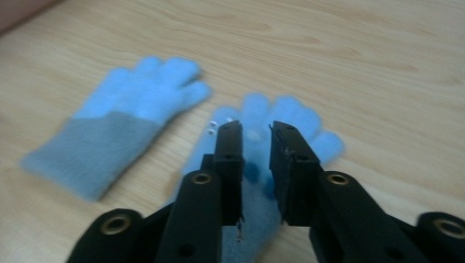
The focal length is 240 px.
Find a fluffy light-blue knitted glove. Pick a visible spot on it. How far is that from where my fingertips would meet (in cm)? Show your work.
Where the fingertips would meet: pixel (250, 145), depth ~ 11.2 cm
Fluffy light-blue knitted glove: pixel (143, 94), depth ~ 17.5 cm
Ahead = object depth - fingertip depth = 17.5 - 11.2 = 6.3 cm
Right of the fingertips ~ -7.4 cm
Down from the fingertips ~ -3.3 cm
Total distance = sqrt(ahead**2 + right**2 + down**2) = sqrt(6.3**2 + (-7.4)**2 + (-3.3)**2) = 10.3 cm
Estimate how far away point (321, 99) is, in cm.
18.8
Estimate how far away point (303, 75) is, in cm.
20.3
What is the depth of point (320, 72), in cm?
20.4
